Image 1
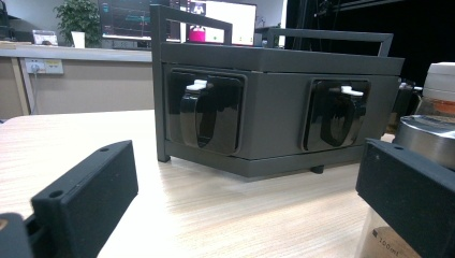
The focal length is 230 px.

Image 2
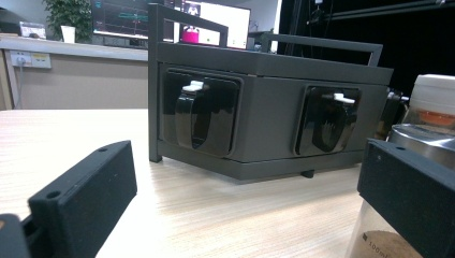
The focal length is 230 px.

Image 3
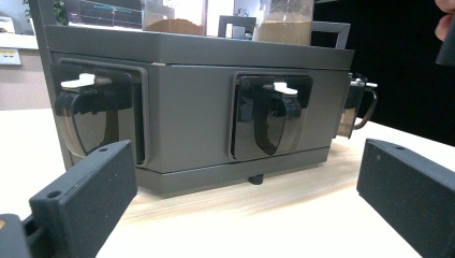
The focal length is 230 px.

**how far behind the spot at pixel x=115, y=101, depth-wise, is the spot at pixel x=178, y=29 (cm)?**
5 centimetres more distance.

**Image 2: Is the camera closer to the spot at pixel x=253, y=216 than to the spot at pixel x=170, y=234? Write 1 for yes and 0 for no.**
0

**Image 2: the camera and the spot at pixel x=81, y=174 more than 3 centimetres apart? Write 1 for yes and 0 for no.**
1

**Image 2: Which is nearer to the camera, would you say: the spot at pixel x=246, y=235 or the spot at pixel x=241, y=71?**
The spot at pixel x=246, y=235, it seems.

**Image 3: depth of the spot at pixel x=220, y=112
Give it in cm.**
It's about 20 centimetres away.

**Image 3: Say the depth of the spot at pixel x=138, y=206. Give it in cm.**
19 centimetres, roughly.

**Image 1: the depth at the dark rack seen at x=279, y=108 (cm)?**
Roughly 23 centimetres from the viewpoint.

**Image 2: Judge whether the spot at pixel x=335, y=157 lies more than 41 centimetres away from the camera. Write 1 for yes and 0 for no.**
0

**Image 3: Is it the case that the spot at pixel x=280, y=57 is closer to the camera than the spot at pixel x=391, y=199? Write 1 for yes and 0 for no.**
0

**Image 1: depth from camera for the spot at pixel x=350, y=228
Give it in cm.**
Roughly 19 centimetres from the viewpoint.

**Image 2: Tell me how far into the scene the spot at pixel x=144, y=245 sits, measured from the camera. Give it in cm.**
Looks like 16 centimetres.

